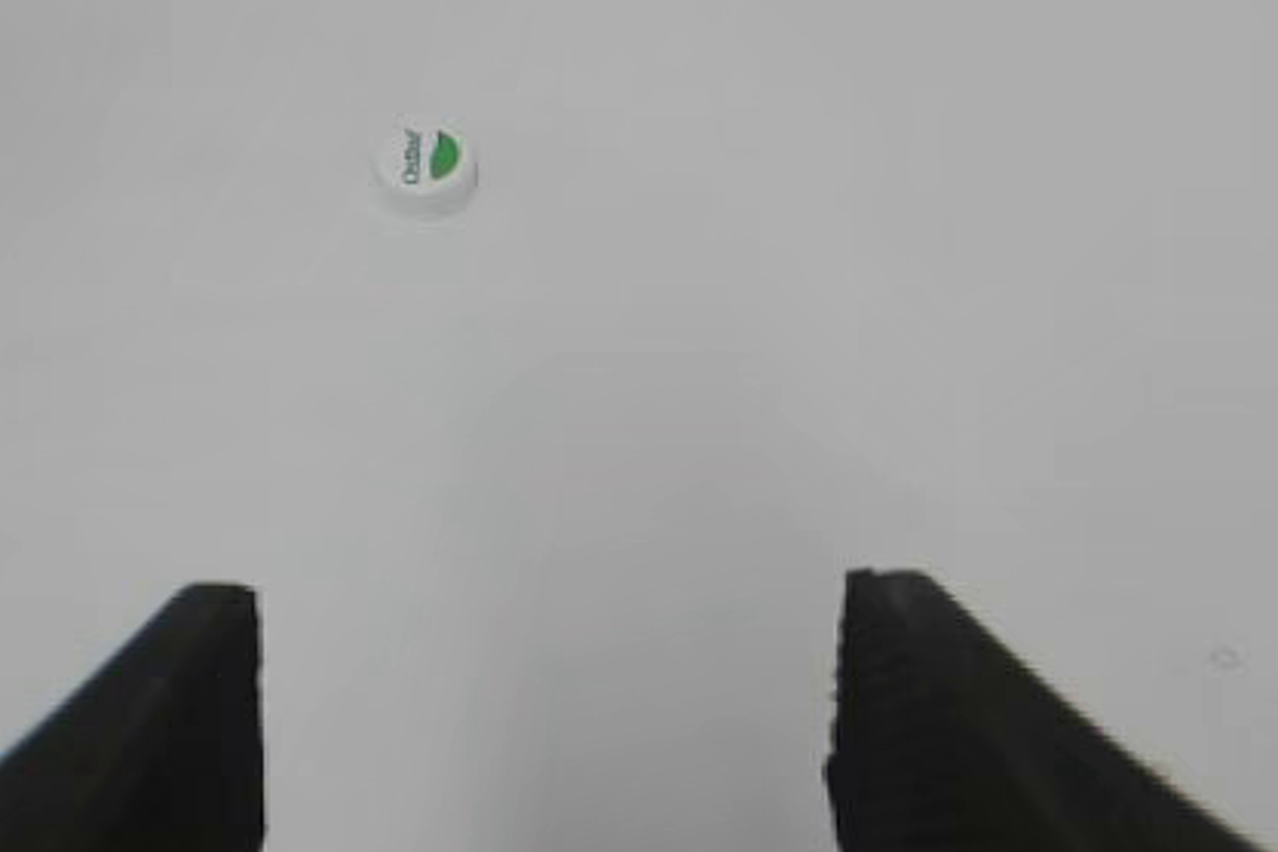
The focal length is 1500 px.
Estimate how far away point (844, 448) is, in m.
0.418
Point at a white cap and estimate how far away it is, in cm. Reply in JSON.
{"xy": [424, 163], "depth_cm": 46.7}
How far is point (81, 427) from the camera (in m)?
0.418
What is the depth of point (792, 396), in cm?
42.8
